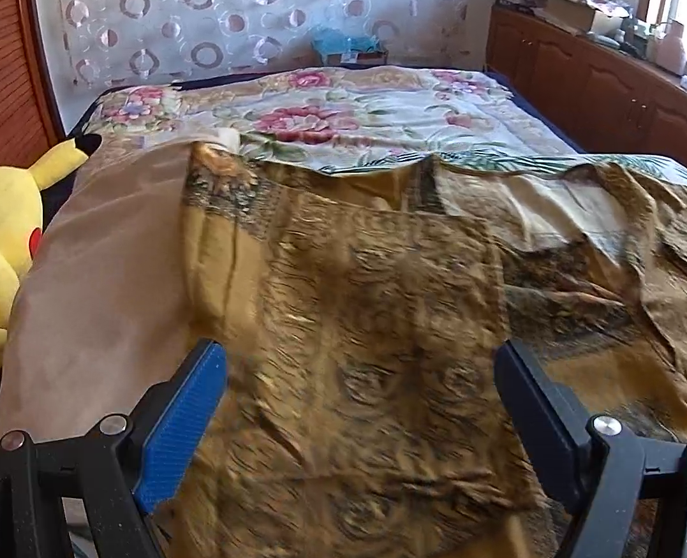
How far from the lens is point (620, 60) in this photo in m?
1.079

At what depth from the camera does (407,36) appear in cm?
172.2

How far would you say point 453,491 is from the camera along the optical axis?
142 millimetres

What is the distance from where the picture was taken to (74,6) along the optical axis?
3.816ft

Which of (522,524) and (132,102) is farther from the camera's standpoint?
(132,102)

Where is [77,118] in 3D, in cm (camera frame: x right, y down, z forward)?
(-137.5, -77.9, 155.7)

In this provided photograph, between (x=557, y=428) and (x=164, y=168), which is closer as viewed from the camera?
(x=557, y=428)

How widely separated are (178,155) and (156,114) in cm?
92.3

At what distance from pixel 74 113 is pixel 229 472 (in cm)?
213.3

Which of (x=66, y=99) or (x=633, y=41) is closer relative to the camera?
(x=633, y=41)

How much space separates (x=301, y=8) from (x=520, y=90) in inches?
46.17

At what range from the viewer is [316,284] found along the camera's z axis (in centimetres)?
20.2

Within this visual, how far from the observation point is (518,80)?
1707mm

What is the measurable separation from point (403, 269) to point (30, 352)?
203 mm

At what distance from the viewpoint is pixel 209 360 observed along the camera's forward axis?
0.103 meters

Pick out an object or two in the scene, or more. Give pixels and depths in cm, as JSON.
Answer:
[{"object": "golden patterned garment", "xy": [401, 325], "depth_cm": 18.7}, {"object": "beige cover", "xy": [101, 262], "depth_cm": 18.7}]

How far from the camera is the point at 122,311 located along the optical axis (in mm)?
167

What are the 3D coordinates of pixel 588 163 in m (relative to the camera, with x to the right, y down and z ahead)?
(0.232, -0.105, 0.310)
